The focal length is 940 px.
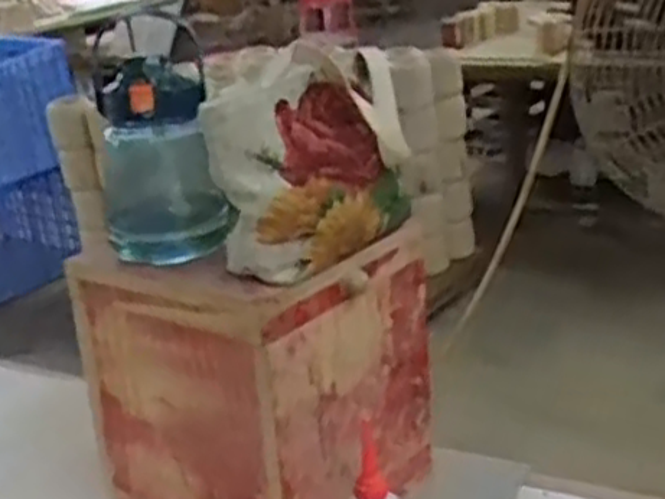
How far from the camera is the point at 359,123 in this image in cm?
81.6

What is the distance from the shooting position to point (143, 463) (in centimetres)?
91.6

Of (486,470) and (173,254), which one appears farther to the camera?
(486,470)

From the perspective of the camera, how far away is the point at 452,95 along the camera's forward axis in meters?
2.717

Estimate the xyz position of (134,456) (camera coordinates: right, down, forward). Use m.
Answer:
(-0.196, 0.205, 0.921)

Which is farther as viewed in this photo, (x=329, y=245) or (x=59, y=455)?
(x=59, y=455)

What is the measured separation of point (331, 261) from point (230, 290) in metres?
0.092

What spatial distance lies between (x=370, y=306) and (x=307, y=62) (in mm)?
236

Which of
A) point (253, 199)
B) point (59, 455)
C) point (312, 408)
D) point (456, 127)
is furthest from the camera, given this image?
point (456, 127)

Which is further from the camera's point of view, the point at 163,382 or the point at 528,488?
the point at 528,488

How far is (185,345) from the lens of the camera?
0.820 metres

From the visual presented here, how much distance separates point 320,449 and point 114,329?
0.221 m

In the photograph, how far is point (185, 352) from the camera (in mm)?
824

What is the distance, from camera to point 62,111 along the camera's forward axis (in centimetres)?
245.8

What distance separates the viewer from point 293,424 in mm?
803

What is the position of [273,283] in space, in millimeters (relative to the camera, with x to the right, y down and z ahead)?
(-50, 29, 789)

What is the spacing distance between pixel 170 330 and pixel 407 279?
0.788ft

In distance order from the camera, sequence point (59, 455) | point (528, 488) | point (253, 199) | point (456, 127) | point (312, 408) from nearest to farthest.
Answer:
point (253, 199), point (312, 408), point (528, 488), point (59, 455), point (456, 127)

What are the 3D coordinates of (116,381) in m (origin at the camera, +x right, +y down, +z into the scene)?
(-0.209, 0.128, 0.901)

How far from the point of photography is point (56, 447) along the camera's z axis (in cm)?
122.3

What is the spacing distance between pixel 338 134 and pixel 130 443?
1.220 ft

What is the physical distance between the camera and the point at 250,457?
2.700 ft

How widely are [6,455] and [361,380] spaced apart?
0.483 m
